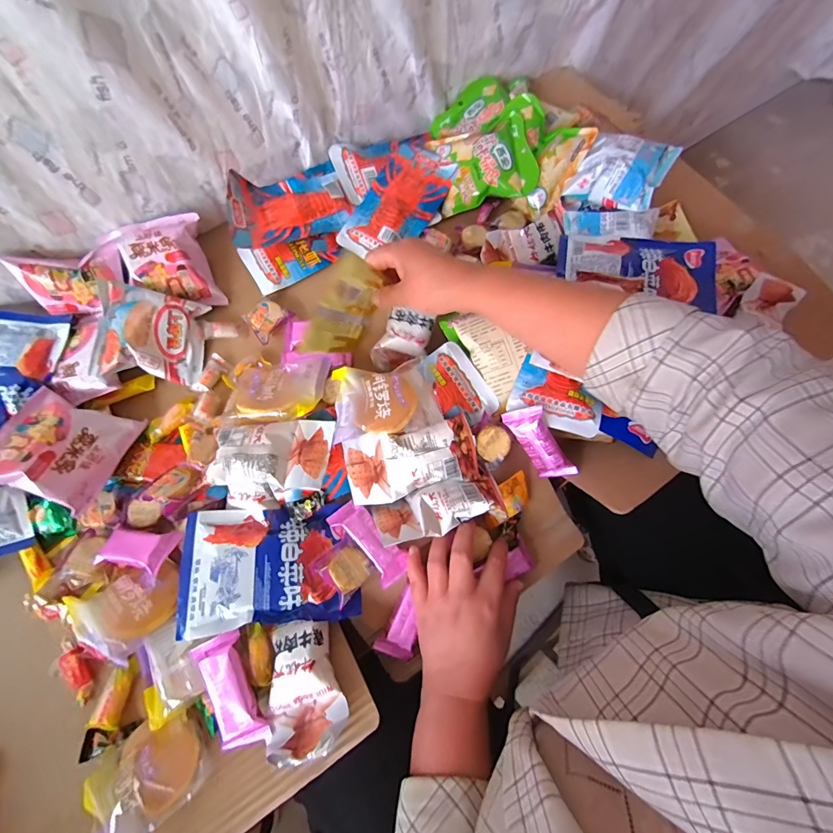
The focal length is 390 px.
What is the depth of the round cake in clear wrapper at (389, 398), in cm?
41.5
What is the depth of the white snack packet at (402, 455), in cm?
41.0
